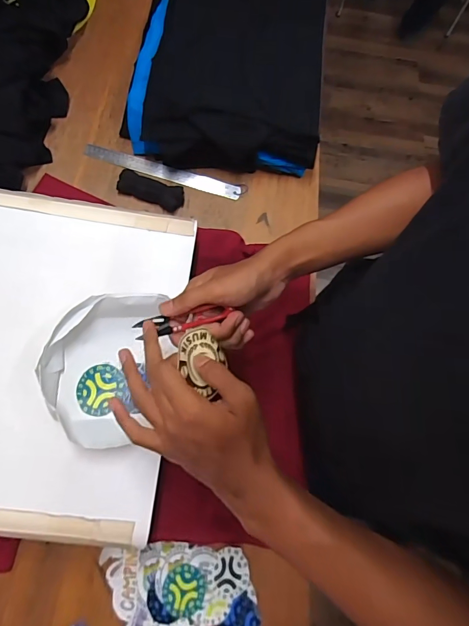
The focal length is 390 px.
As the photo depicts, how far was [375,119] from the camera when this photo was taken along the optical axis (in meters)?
1.666

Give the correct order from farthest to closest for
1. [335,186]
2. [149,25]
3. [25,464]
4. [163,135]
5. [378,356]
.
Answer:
[335,186] > [149,25] > [163,135] > [25,464] > [378,356]

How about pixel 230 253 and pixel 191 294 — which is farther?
pixel 230 253

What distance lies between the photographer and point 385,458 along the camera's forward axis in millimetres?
384

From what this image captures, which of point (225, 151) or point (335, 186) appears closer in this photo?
point (225, 151)

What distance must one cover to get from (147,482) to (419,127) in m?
1.861

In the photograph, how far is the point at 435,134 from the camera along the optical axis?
1704 mm

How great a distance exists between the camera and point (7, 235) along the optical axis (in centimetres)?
52.6

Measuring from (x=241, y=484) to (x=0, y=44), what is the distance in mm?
792

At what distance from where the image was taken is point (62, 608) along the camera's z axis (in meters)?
0.648

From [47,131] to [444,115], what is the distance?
2.342ft

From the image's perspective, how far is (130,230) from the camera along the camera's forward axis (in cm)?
55.1

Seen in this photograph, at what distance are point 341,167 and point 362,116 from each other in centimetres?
31.2

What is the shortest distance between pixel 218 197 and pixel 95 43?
1.500 ft

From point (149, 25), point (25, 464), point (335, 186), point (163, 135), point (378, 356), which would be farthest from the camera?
point (335, 186)

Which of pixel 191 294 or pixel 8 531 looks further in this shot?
pixel 8 531

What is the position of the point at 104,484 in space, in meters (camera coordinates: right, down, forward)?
(-0.149, 0.176, 0.518)

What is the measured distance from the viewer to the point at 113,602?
65.6 centimetres

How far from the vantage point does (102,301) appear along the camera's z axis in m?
0.487

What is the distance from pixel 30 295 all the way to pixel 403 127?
1798 mm

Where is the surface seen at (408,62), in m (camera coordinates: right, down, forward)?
(0.918, -1.325, 1.767)

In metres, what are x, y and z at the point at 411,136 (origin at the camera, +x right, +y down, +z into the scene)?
(0.837, -0.852, 1.684)

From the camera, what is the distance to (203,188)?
746mm
